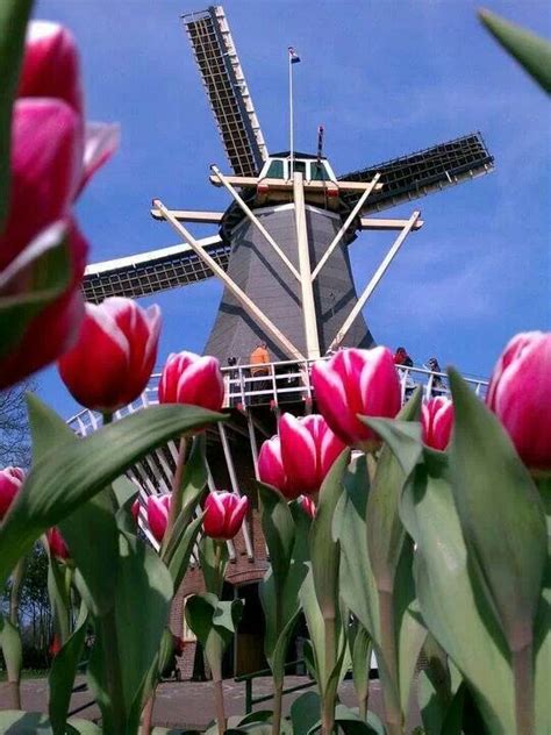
How far away does the green tulip leaf at [506, 528] sit from the point where this was shot?
Answer: 72.9 centimeters
Need depth of the pink tulip at [112, 354] from the camera.
Answer: 78.1 centimeters
How far back from the lens is the spot at pixel [4, 168]?
Answer: 68.0 centimeters
How far back from the lens is the spot at pixel [5, 216]?
Answer: 68.1 centimeters
please estimate depth for the spot at pixel [42, 197]
Answer: 68.2 centimeters
Between the pink tulip at [112, 354] and the spot at pixel [5, 216], how far is it?
Answer: 12.6 centimeters
What depth would a depth sensor at the camera report for the spot at pixel [97, 558]?
Answer: 76.2 centimeters
